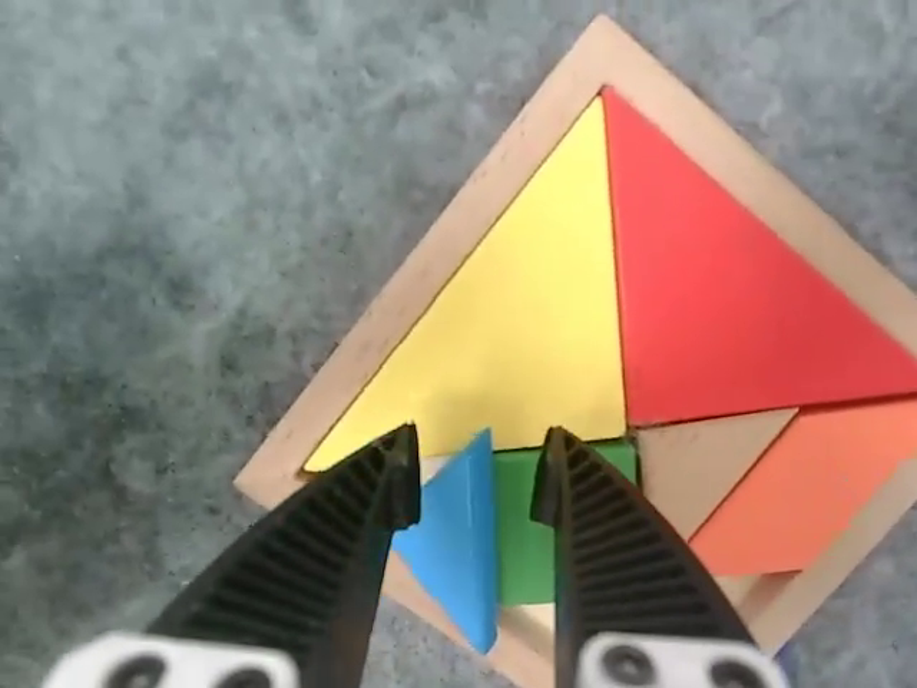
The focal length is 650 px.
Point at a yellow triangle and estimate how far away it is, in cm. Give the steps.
Pixel: (502, 330)
Edges: (449, 282), (625, 422)
Span in the image = √((625 - 449)² + (422 - 282)²) = 225 px
Real span ≈ 4.7 cm
Distance from the camera = focal length × real span / span in the image = 650 × 4.7 / 225 = 13.6 cm
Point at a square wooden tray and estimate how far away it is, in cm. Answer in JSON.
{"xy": [430, 280], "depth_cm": 13.3}
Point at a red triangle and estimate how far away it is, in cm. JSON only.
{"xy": [717, 301], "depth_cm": 13.4}
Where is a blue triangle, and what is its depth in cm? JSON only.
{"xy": [456, 545], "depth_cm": 12.9}
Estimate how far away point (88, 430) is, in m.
0.14
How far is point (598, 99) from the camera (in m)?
0.13
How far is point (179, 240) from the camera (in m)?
0.14
